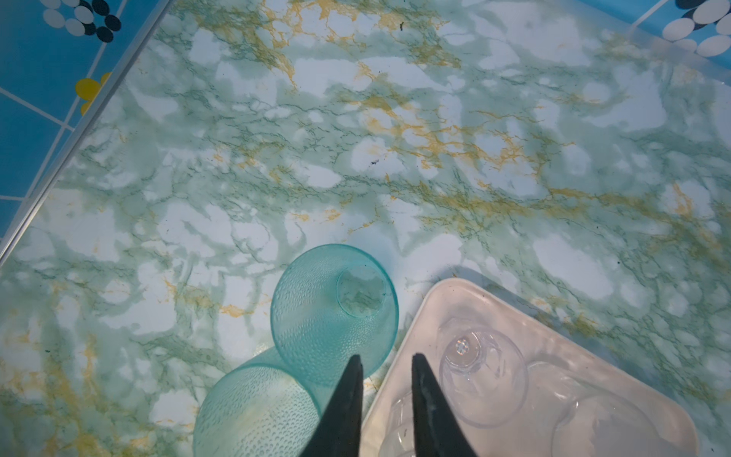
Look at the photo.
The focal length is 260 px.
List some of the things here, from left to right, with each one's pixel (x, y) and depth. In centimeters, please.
- clear glass: [333, 303], 15.9 cm
- teal plastic cup: [334, 303], 15.9 cm
- clear glass: [398, 441], 24.8 cm
- beige plastic tray: [448, 298], 26.1 cm
- clear glass: [483, 374], 25.0 cm
- clear glass: [599, 424], 24.1 cm

